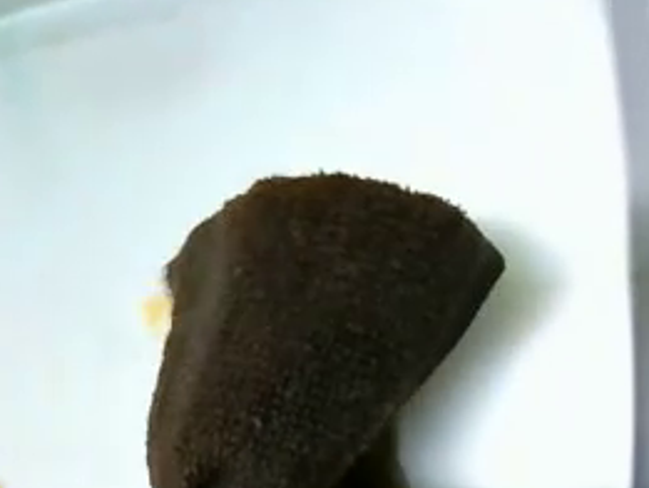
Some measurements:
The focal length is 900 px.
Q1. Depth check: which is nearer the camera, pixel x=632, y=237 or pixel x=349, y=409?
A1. pixel x=349, y=409

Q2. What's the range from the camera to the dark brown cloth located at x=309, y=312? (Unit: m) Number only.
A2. 0.14

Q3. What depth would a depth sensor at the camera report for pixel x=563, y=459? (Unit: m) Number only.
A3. 0.21

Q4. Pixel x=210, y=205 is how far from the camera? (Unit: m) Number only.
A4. 0.25

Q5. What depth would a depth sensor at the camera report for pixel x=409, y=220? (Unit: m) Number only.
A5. 0.15

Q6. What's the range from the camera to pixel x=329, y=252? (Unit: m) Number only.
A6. 0.14

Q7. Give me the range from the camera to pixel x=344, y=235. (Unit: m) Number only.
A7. 0.14

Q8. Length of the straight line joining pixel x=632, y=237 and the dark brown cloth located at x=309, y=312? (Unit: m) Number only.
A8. 0.11

